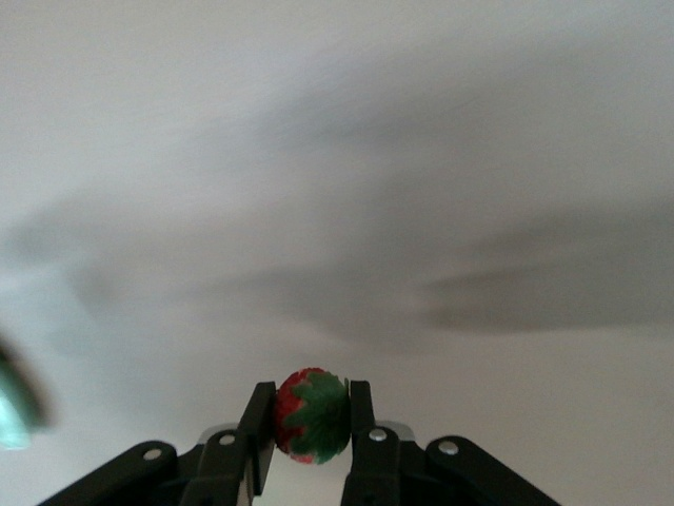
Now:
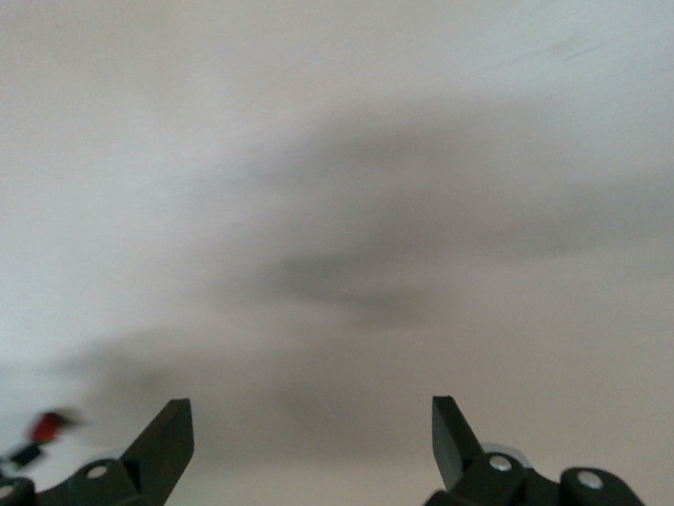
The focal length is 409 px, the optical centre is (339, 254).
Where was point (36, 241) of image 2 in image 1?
[84, 111]
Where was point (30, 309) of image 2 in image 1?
[87, 226]
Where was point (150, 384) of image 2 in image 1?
[262, 333]
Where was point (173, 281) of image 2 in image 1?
[311, 150]
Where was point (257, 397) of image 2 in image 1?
[455, 357]
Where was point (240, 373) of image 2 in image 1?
[427, 315]
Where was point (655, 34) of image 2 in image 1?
out of view
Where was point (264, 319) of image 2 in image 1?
[501, 208]
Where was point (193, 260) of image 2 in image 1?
[355, 98]
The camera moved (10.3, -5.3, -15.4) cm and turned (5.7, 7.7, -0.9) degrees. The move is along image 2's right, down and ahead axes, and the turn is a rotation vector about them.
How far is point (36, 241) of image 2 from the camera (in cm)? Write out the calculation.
Same point in image 1: (84, 111)
Lens distortion: small
Without the rotation = (84, 111) rotated by (-5.7, -7.7, 0.9) degrees = (12, 139)
Parallax in y = 139 - 241 = -102 px
Pixels from centre = 139 - 254 = -115 px
Depth = (focal length * move down - pixels from centre * move ahead) / parallax = (409 * (-5.3) - (-115) * (-15.4)) / (-102) = (-2167.7 - 1771) / (-102) = -3938.7 / (-102) = 38.6 cm
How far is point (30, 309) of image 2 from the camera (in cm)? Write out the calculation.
Same point in image 1: (87, 226)
Lens distortion: small
Without the rotation = (87, 226) rotated by (-5.7, -7.7, 0.9) degrees = (5, 261)
Parallax in y = 261 - 309 = -48 px
Pixels from centre = 261 - 254 = 7 px
Depth = (focal length * move down - pixels from centre * move ahead) / parallax = (409 * (-5.3) - 7 * (-15.4)) / (-48) = (-2167.7 - (-107.8)) / (-48) = -2059.9 / (-48) = 42.9 cm
